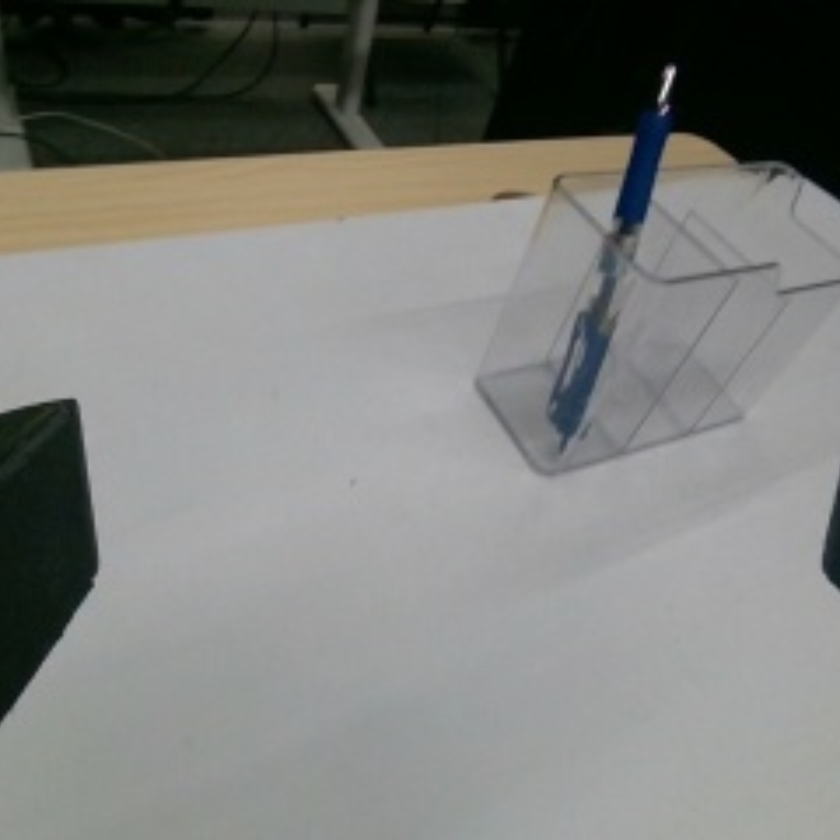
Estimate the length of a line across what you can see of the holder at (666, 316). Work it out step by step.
True size ≈ 14.7 cm
Edges: (488, 348), (826, 245)
Size in the image = √((826 − 488)² + (348 − 245)²) = 353 px
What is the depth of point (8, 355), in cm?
29.2
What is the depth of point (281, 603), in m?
0.25
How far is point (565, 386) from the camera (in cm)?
28.1
